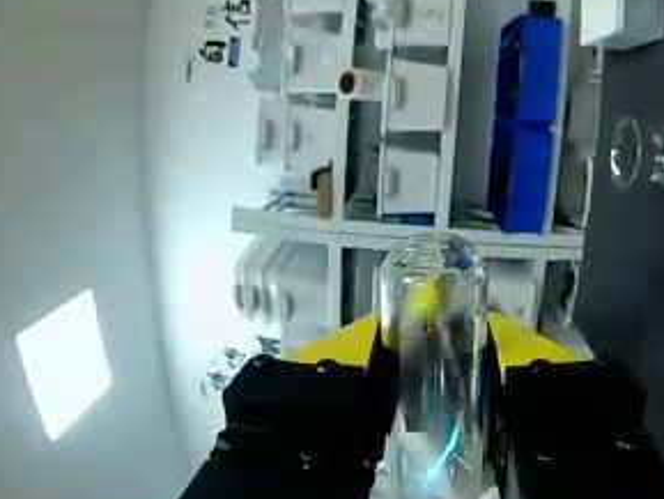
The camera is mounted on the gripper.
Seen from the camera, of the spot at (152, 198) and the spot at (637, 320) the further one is the spot at (152, 198).
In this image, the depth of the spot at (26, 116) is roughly 1.73 m.
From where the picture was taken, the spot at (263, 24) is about 2.28 m away.
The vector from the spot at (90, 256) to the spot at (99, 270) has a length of 0.12 m.
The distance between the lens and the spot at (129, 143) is 2.54 m.
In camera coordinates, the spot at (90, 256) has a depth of 2.34 m.
